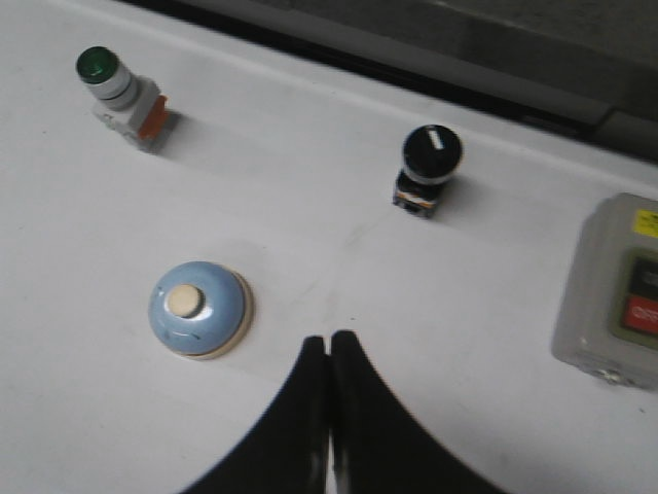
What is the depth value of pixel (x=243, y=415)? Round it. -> It's 32 cm away.
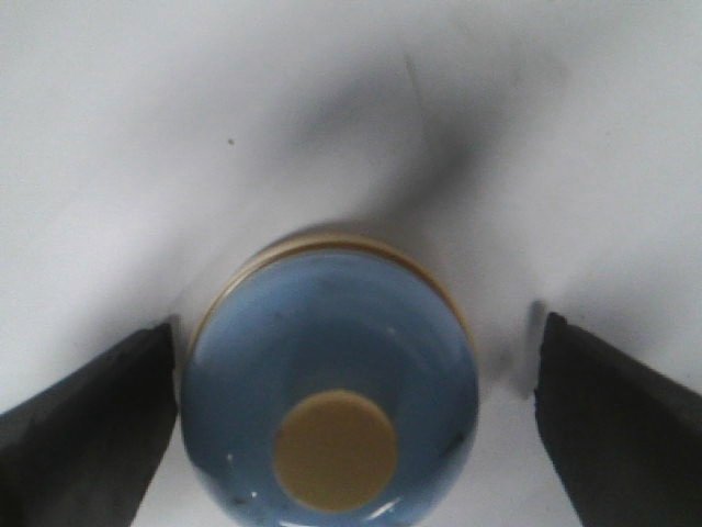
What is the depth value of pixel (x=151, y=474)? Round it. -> It's 10 cm away.
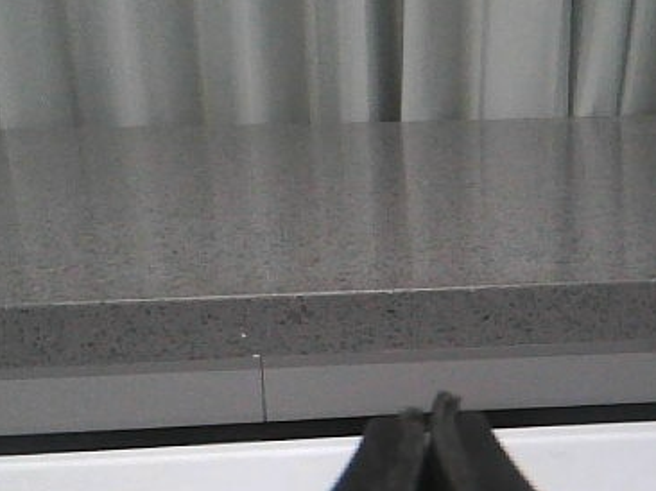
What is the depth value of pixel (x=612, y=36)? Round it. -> It's 108 cm away.
